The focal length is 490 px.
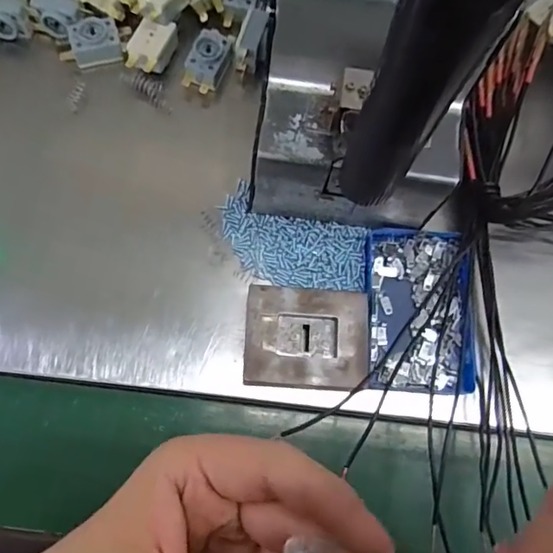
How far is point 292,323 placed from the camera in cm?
32.8

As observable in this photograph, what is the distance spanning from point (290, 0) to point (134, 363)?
23.4 cm

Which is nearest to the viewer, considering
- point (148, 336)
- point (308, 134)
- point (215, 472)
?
point (215, 472)

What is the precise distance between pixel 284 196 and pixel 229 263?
0.199 ft

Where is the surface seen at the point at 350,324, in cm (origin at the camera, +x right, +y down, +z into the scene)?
(4.8, 3.2, 32.3)

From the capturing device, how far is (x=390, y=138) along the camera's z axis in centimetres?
23.7

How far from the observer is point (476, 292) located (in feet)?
1.139

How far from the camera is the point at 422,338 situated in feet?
1.123

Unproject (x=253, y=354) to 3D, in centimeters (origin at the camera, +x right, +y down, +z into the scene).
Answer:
(-1.5, 5.0, 31.1)

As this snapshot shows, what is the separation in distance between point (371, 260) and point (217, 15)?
0.244 m

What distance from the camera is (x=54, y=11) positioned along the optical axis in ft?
1.285

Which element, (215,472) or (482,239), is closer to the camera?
(215,472)

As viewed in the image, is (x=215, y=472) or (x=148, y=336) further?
(x=148, y=336)

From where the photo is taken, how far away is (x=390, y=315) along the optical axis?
34.9cm

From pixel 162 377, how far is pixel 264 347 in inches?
2.95

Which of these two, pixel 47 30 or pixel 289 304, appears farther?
pixel 47 30

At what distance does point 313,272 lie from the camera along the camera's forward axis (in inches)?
13.98

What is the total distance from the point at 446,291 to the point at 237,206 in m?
0.161

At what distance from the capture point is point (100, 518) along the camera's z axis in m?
0.168

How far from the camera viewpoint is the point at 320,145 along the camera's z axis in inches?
11.91

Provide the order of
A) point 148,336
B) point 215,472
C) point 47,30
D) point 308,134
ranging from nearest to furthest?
point 215,472 → point 308,134 → point 148,336 → point 47,30

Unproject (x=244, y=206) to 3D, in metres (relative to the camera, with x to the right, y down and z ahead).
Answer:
(-0.024, -0.051, 0.371)

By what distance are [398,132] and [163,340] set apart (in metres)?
0.200
